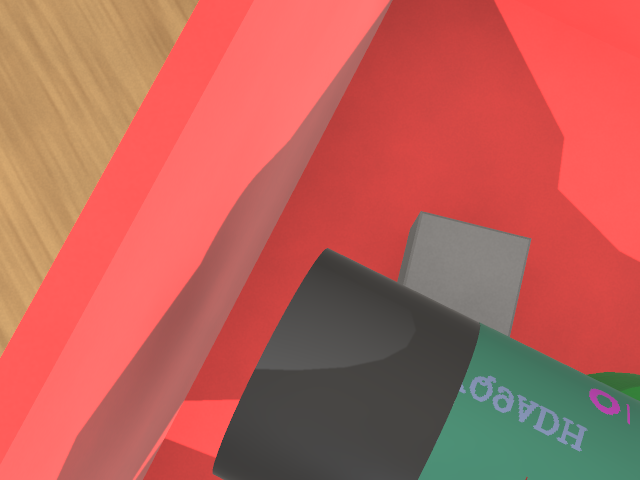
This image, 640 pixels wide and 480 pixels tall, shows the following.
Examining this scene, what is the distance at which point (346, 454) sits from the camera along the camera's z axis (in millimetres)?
186

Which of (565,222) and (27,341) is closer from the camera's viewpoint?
(27,341)

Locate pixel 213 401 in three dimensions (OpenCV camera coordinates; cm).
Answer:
(-3.6, 5.4, 30.2)

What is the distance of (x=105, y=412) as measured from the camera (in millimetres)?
190

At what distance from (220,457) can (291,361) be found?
0.028 metres

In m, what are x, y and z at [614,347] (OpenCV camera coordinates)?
(0.100, 0.036, 0.305)

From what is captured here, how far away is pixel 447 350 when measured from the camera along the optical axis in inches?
7.61

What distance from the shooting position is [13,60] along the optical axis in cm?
32.3

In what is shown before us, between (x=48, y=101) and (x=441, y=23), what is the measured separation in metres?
0.143

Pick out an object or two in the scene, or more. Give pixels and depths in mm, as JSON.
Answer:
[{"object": "cube", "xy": [466, 268], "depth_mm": 274}]

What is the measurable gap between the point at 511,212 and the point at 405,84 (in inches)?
2.30

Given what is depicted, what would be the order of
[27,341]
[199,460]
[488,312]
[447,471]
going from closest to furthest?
[27,341]
[447,471]
[488,312]
[199,460]

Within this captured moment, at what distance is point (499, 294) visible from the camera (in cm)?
27.3

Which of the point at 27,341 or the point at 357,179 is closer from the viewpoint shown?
the point at 27,341

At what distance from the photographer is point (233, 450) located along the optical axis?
0.633 feet

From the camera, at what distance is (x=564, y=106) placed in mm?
318

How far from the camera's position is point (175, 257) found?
18.4 cm

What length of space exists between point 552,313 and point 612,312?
0.81 inches
